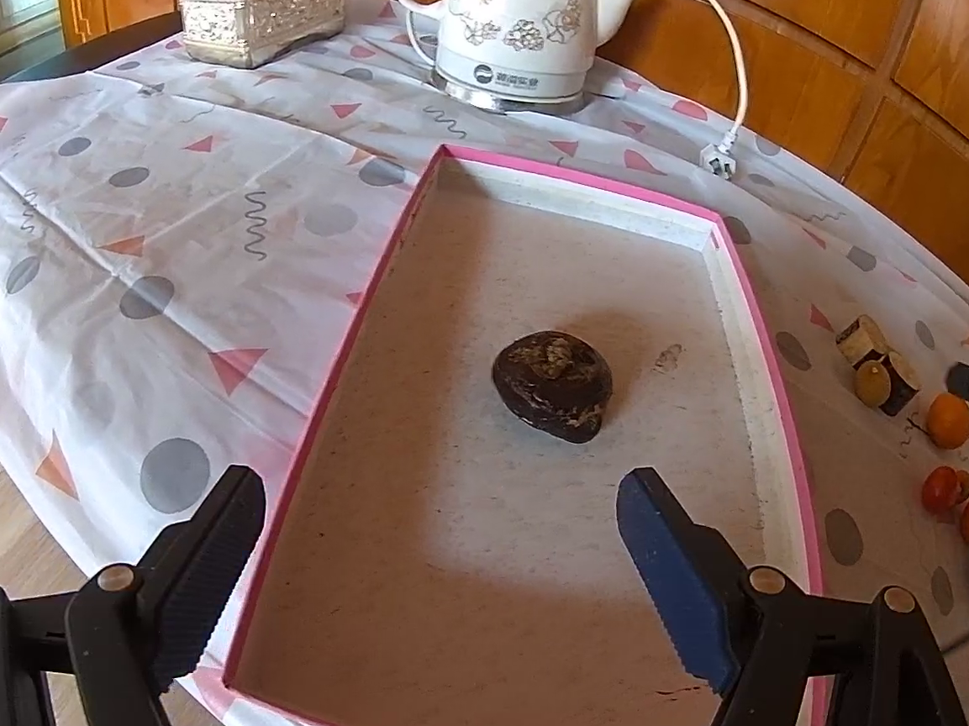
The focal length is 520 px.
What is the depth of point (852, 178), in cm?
39.8
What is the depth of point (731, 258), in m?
0.260
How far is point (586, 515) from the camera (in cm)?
17.5
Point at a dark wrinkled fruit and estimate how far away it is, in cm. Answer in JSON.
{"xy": [553, 379], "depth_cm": 18.6}
